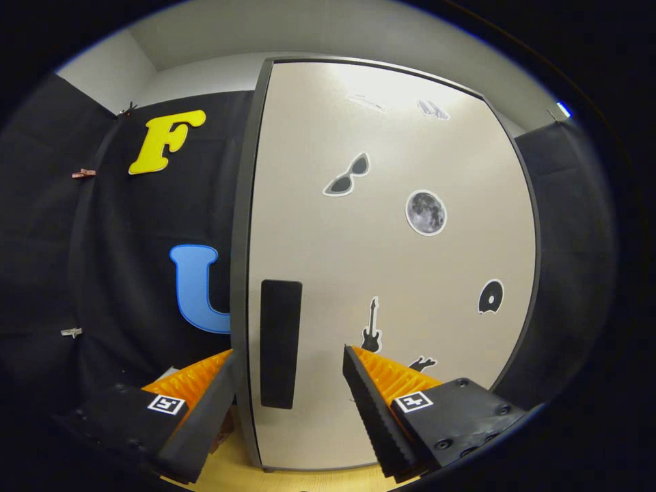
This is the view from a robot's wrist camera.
Please tell me the depth of the surface at (280, 330) as seen from the camera. Use inches. A rough figure will do. Digits only. 7
Depth reading at the surface at (268, 329) in inches? A rough figure will do. Digits only. 7
Depth reading at the cream cabinet door seen at (391, 260) in inches? A rough figure will do. Digits only. 8
Give me the direct distance from the surface at (329, 374) to the surface at (274, 263). Use inches. A rough figure will do. Digits only. 5
Could you estimate how far the surface at (119, 168) is from the camera in inches? A rough figure will do. Digits only. 20
which is deeper the surface at (137, 212) or the surface at (329, 374) surface at (137, 212)
